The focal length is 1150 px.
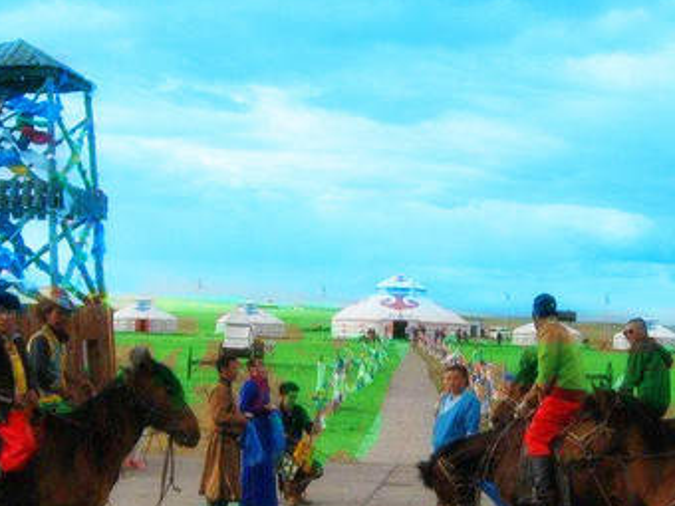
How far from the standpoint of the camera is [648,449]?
8046 millimetres

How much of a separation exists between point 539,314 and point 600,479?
54.2 inches

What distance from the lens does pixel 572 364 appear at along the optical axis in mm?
8709

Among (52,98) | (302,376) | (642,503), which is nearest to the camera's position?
(642,503)

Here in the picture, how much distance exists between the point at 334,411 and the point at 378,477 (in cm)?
1039

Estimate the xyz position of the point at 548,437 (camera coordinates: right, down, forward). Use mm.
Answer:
(1671, 1460, 8960)

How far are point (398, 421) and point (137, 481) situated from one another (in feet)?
34.8

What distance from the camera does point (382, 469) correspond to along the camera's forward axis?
686 inches

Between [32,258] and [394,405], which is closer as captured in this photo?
[32,258]

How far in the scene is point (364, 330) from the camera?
76836 millimetres

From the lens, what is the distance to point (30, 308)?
15755mm

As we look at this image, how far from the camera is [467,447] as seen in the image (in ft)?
33.3

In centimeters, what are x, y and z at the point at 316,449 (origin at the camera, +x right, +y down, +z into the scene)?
(-37, 349, 2027)

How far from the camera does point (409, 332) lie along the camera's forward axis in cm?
7775

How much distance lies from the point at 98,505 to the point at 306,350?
4770 cm

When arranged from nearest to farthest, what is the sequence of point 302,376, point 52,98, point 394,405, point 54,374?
point 54,374
point 52,98
point 394,405
point 302,376

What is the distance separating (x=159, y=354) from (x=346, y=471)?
3255 centimetres

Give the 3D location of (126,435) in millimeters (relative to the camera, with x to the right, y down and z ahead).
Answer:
(-1617, 1401, 8822)

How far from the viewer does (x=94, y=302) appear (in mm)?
16659

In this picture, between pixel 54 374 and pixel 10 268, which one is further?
pixel 10 268

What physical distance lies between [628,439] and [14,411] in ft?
14.4

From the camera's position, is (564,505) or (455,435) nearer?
(564,505)

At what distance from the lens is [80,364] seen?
15815 millimetres
